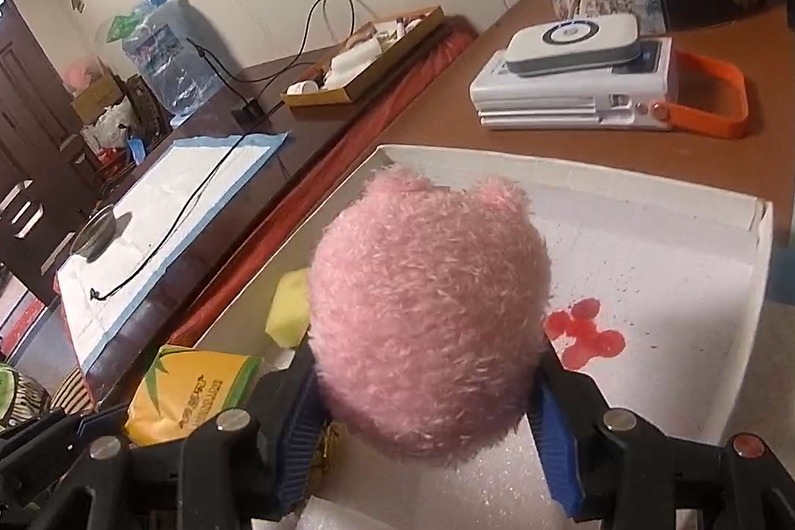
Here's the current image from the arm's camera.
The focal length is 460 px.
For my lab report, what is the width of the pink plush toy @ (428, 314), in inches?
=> 2.1 inches
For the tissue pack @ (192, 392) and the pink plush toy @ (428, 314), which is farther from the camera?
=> My answer is the tissue pack.
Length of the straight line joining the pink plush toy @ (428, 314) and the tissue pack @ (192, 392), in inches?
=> Somewhere around 4.6 inches.
